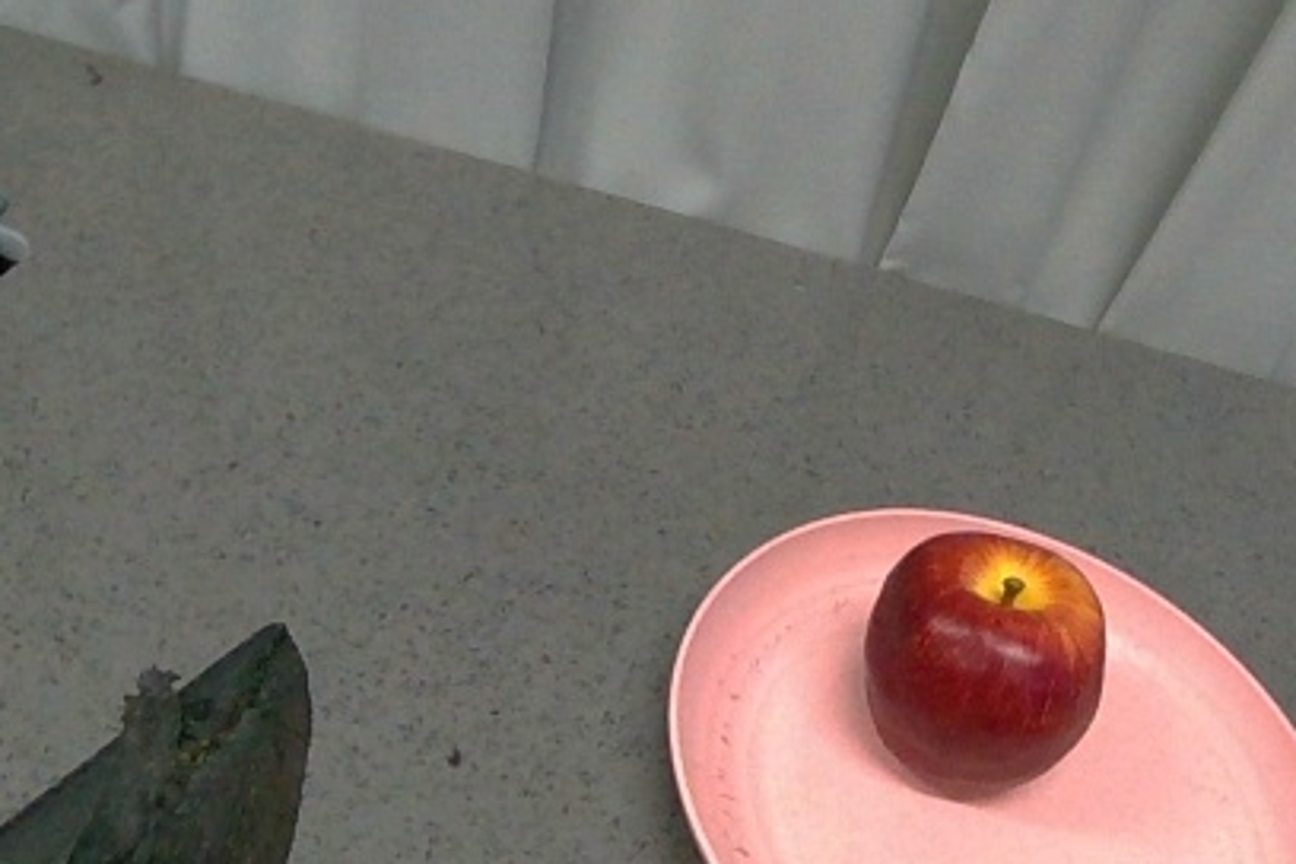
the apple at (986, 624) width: 7.2 cm.
